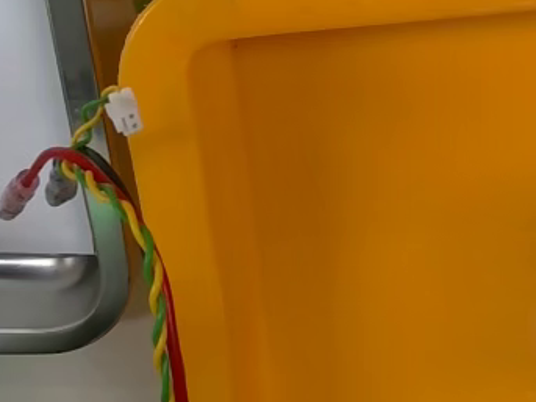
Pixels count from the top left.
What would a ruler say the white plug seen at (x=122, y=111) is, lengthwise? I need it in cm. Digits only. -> 1.1
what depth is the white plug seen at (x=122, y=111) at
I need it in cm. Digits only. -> 13.9
